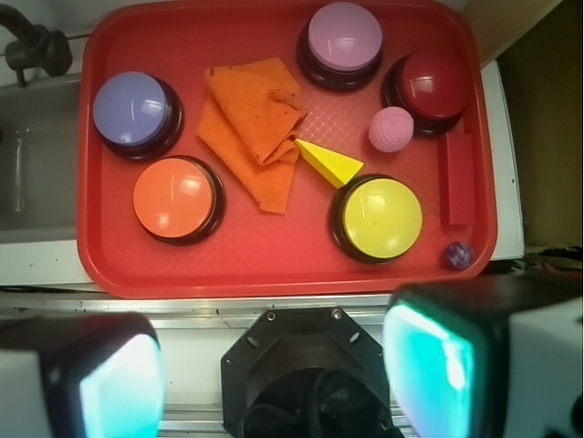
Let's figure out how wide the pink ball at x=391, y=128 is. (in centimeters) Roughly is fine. approx. 4 centimeters
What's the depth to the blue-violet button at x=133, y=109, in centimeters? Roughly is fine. approx. 27 centimeters
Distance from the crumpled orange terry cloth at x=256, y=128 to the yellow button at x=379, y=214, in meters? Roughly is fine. approx. 0.14 meters
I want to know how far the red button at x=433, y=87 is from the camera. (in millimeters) approx. 274 millimeters
